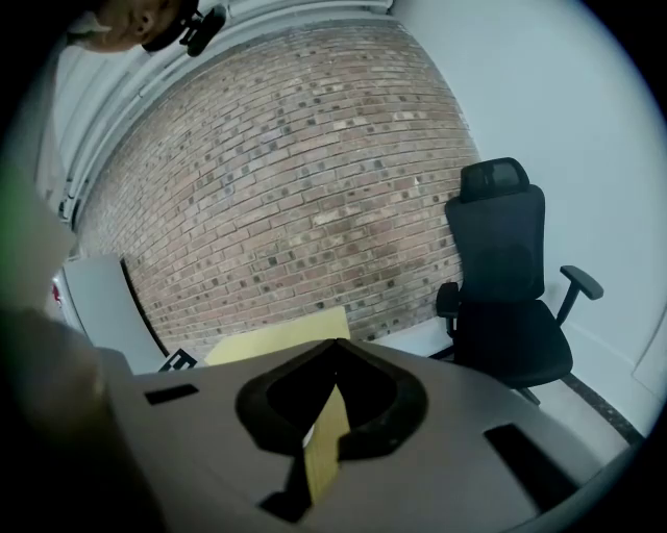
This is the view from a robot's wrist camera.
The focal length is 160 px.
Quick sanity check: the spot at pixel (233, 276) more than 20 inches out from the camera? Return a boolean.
true
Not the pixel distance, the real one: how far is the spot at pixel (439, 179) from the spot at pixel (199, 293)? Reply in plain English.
The estimated distance from the spot at pixel (199, 293) to the spot at pixel (439, 179) is 58.9 inches.
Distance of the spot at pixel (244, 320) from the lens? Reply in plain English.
The distance between the lens and the spot at pixel (244, 320) is 31.8 inches.
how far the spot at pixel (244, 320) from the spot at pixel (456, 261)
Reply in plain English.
The direct distance between the spot at pixel (244, 320) and the spot at pixel (456, 261) works out to 50.4 inches.
